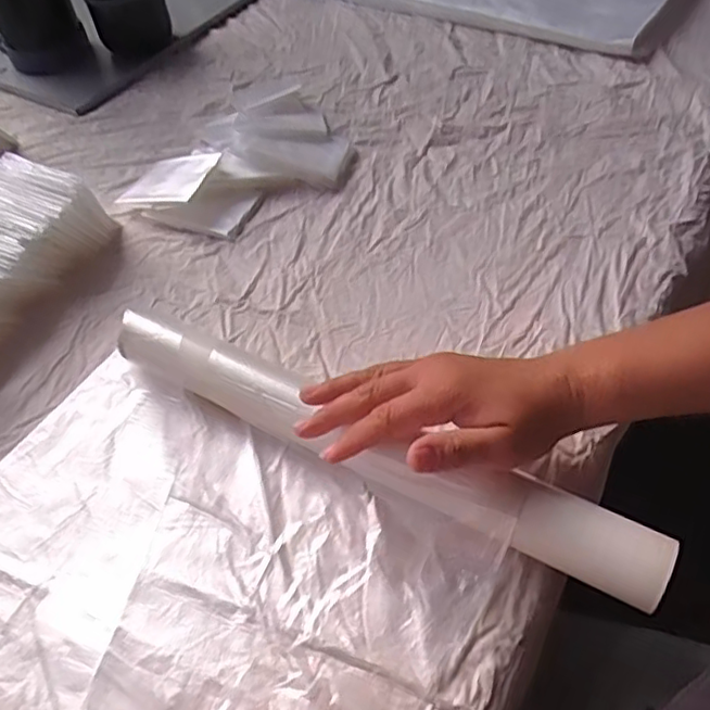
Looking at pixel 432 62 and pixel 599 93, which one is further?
pixel 432 62

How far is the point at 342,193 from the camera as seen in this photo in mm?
583

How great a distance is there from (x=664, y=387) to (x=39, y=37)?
0.77m

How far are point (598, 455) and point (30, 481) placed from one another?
14.15 inches

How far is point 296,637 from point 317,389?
13.3 centimetres

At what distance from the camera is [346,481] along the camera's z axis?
0.40m

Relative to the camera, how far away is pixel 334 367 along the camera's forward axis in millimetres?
463

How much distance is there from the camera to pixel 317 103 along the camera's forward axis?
2.174 feet

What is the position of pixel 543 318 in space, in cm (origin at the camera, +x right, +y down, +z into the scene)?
(13.5, -2.6, 47.1)

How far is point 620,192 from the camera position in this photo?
0.55 m

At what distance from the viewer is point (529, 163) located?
0.59 m

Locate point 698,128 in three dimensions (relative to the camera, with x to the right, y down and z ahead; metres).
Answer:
(0.317, -0.209, 0.606)

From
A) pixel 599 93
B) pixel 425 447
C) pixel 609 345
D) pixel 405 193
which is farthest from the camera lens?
pixel 599 93

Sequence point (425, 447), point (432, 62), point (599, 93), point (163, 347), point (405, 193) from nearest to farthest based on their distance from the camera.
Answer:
point (425, 447), point (163, 347), point (405, 193), point (599, 93), point (432, 62)

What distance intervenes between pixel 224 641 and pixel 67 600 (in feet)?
0.31

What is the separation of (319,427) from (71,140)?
489 mm

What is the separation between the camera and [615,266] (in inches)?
19.65

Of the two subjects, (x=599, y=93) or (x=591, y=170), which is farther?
(x=599, y=93)

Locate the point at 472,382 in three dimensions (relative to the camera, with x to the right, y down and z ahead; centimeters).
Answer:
(6.1, 1.4, 34.1)

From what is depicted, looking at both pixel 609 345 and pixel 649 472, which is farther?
pixel 649 472

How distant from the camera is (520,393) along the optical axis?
1.115 feet

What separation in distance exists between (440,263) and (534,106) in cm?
23.1

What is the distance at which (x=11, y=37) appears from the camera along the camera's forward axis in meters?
0.76
